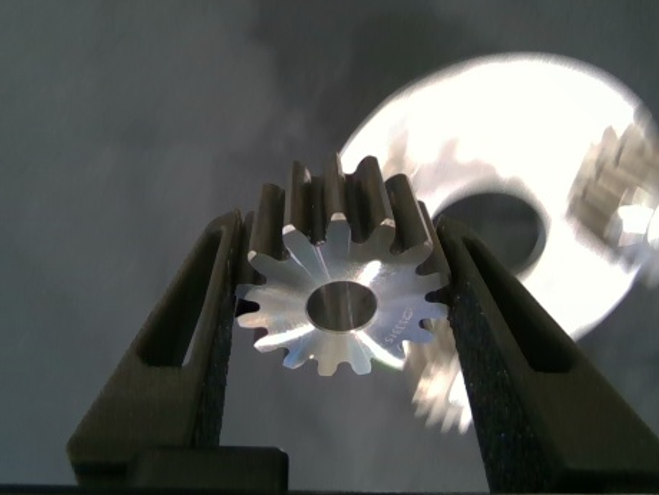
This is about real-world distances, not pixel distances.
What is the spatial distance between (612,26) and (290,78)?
109 mm

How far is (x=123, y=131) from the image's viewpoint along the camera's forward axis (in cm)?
16.8

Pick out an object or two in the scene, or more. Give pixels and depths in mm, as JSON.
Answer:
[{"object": "straight-toothed gear", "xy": [334, 304], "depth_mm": 106}]

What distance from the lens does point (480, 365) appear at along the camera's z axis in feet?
0.309

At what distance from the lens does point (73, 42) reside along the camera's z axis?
0.153 meters

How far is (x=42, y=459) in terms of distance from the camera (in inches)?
10.02

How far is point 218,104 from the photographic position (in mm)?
165

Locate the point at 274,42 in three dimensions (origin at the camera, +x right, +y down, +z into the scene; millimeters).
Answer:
(-19, -70, 156)

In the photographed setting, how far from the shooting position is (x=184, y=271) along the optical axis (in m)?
0.094

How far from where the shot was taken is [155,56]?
157 millimetres

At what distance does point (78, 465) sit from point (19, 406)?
22.2 cm

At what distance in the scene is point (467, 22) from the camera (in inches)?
6.17

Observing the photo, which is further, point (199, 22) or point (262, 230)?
point (199, 22)

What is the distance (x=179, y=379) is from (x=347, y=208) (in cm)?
5.0

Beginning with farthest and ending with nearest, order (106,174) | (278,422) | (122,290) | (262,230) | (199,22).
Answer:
(278,422), (122,290), (106,174), (199,22), (262,230)

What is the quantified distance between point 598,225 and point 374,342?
93mm

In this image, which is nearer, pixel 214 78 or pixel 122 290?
pixel 214 78

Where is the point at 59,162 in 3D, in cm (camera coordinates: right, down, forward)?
(-10.5, -3.3, 17.3)
